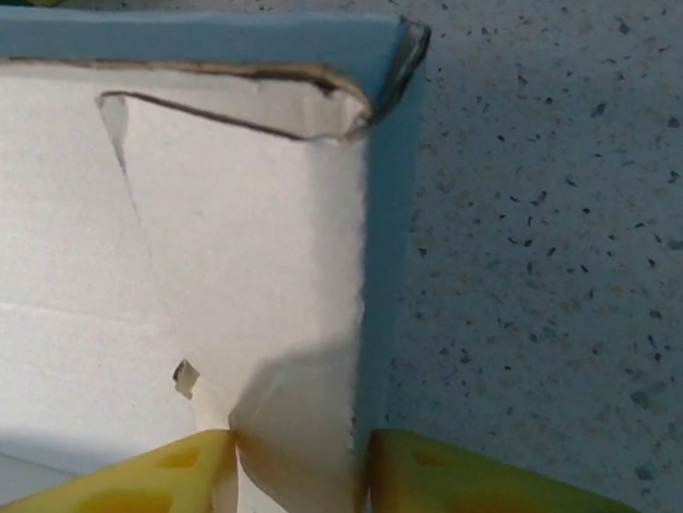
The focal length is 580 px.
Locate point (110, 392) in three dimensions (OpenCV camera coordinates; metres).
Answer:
(-0.050, 0.029, 0.122)

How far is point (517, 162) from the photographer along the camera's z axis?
17.7 centimetres

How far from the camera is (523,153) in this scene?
0.584 feet

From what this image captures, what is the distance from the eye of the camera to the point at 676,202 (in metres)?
0.167

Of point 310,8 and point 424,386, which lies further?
point 310,8

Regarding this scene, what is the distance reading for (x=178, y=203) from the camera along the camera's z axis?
0.067m

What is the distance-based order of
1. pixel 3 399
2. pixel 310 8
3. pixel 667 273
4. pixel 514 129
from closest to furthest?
pixel 3 399, pixel 667 273, pixel 514 129, pixel 310 8

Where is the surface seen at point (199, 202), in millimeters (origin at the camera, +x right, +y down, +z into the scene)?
(-16, -6, 65)

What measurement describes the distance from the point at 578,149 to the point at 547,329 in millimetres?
56

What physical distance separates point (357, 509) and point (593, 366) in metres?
0.085

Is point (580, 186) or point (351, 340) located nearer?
point (351, 340)

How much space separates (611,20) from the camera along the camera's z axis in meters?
0.191

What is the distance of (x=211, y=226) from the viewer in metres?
0.067

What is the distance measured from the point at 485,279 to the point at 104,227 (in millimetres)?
111

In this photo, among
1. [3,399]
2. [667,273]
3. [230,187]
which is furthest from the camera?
[667,273]

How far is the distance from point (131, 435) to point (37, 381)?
0.98 inches

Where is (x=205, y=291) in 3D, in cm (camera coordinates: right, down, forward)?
(-1.8, 0.5, 7.5)

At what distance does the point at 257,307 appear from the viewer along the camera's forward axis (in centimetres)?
7.2

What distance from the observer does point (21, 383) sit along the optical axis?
0.423 ft

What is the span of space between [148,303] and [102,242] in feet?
0.047

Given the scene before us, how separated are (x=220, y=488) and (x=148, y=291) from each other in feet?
0.113

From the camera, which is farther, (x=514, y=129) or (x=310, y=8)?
(x=310, y=8)

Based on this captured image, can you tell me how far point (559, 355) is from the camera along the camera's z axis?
0.514ft
